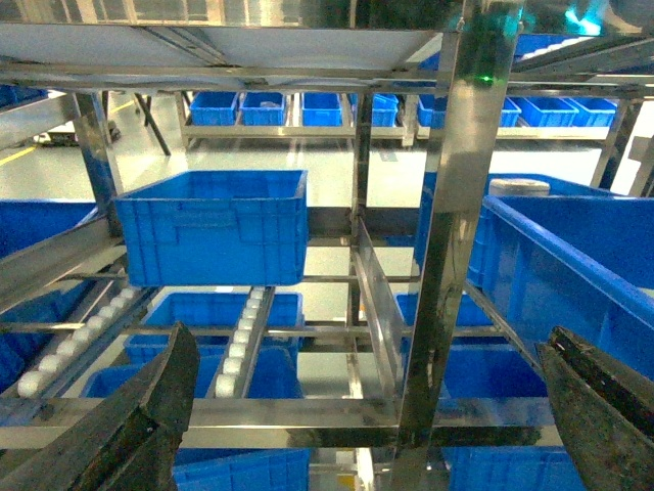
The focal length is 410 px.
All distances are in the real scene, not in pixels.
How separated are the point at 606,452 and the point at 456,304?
11.47 inches

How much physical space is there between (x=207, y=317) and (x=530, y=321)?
39.85 inches

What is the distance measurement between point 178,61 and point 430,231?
34.6 cm

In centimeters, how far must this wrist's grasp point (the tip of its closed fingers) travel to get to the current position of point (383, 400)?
40.1

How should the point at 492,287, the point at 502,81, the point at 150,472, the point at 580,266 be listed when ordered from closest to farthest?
the point at 150,472
the point at 502,81
the point at 580,266
the point at 492,287

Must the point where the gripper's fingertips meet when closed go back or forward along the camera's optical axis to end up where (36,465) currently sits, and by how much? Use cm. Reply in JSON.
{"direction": "back", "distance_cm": 3.4}

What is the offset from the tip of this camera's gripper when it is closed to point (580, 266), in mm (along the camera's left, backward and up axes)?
(-240, -316, 11)

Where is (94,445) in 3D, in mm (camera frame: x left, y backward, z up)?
(41, -68, -32)

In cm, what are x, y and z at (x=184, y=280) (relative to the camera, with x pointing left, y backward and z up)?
(27.6, -74.5, -4.7)

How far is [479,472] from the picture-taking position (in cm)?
74.1

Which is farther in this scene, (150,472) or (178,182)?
(178,182)

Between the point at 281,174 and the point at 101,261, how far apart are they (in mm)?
489

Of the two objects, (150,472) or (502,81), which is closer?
(150,472)

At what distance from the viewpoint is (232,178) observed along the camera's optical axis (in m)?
1.077

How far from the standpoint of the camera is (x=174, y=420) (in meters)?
0.088

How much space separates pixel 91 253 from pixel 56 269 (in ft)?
0.408

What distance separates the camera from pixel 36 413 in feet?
1.472

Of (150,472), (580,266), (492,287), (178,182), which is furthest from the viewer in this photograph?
(178,182)

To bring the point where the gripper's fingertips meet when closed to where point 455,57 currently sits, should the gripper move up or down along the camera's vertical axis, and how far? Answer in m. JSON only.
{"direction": "up", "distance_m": 0.148}

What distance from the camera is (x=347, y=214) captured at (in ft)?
3.691

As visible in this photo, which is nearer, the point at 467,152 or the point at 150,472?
the point at 150,472

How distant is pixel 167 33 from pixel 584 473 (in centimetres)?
35.3

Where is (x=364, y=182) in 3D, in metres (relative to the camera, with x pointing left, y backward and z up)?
(-0.071, -1.060, 0.187)

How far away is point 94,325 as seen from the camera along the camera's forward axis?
0.610 metres

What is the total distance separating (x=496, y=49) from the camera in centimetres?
25.6

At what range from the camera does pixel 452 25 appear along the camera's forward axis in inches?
9.74

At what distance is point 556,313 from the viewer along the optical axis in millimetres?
481
